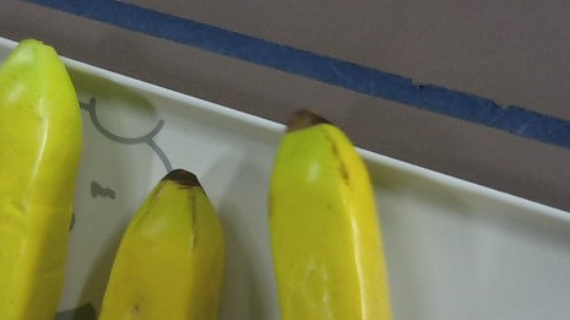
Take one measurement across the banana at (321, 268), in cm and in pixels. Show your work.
Physical size: about 3.3 cm
Endpoints: (276, 274), (384, 262)
Apparent size = sqrt((384 - 276)^2 + (274 - 262)^2) = 109 px
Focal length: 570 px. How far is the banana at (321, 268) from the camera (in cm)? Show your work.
Depth = focal length * physical size / apparent size = 570 * 3.3 / 109 = 17.3 cm
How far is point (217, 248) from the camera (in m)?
0.19
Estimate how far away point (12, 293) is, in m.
0.19
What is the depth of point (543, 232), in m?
0.20
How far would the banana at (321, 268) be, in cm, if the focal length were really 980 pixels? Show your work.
Depth = focal length * physical size / apparent size = 980 * 3.3 / 109 = 29.7 cm
